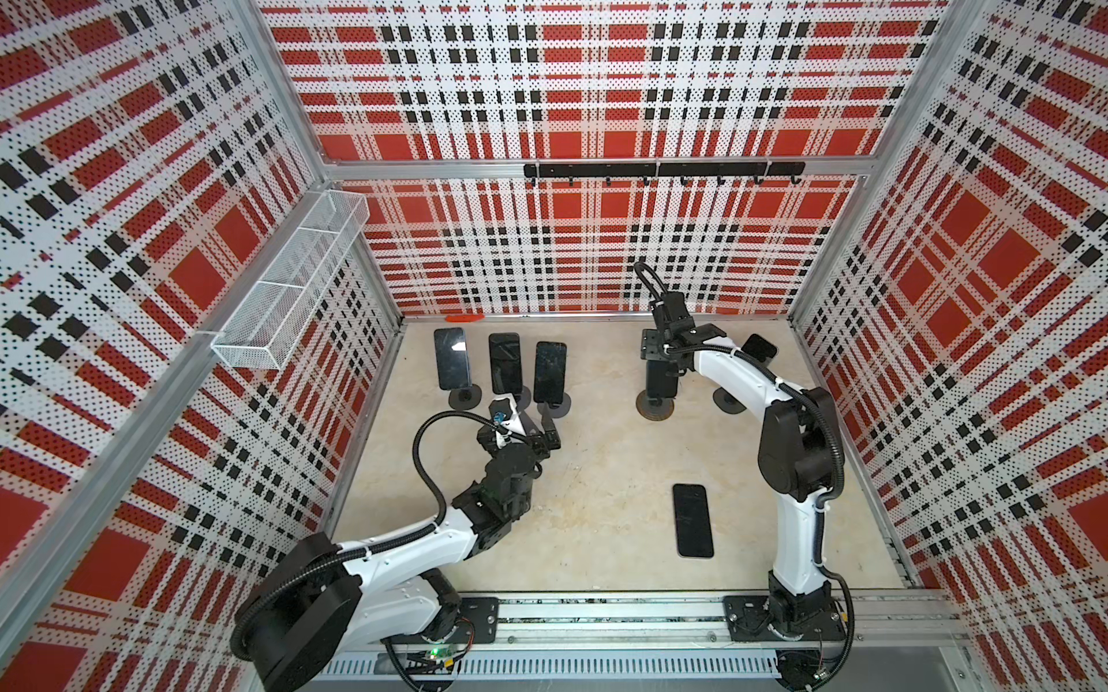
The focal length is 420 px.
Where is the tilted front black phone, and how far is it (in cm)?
(693, 531), 84.3 cm
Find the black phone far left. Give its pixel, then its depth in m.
(446, 341), 0.992 m
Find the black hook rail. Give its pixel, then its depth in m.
(757, 170), 0.894 m
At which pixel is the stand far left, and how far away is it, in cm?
(461, 398), 105.2 cm
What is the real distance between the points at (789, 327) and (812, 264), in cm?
18.7
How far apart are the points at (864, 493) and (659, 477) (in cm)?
45.2
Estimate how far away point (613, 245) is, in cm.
110.8
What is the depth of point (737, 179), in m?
0.95
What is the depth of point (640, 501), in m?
0.89
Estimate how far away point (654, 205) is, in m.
1.01
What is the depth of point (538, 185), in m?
0.97
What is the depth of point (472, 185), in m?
0.96
